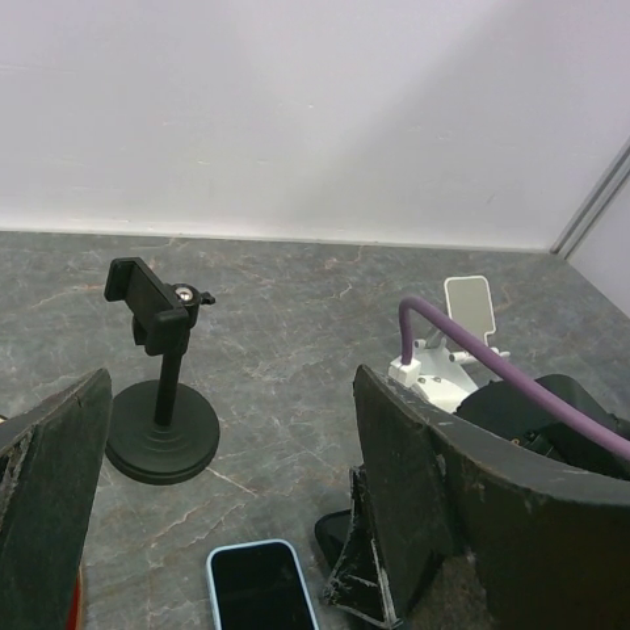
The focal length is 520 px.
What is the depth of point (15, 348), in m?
0.537
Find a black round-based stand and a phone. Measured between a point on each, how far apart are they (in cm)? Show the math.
Black round-based stand: pixel (154, 453), depth ~ 45.7 cm
Phone: pixel (255, 580), depth ~ 39.8 cm
Gap in the image plane ~ 12.2 cm
Depth gap = 45.7 - 39.8 = 5.9 cm
Distance = sqrt(gap in the image plane**2 + depth gap**2) = sqrt(12.2**2 + 5.9**2) = 13.6 cm
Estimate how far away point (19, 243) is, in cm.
66.7
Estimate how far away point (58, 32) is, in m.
0.572
